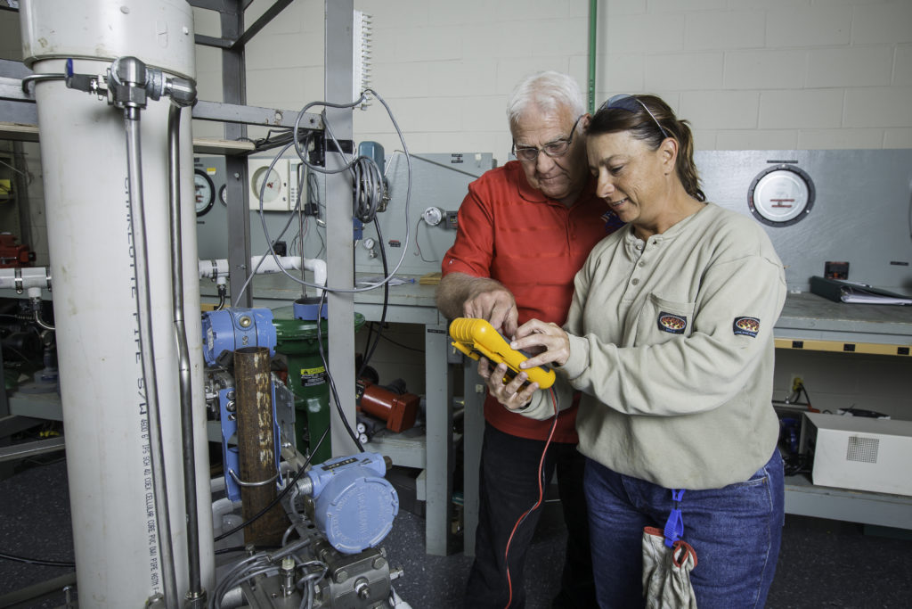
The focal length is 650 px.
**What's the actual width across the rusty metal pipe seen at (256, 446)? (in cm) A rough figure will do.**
about 6 centimetres

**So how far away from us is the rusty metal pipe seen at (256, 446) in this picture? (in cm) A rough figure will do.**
about 107 centimetres

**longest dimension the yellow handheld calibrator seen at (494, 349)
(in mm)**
about 189 millimetres

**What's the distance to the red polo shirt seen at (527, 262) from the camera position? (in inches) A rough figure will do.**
about 55 inches

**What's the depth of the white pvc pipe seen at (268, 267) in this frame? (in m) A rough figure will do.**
about 1.88 metres

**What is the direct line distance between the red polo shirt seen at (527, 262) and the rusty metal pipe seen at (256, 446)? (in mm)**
about 666 millimetres

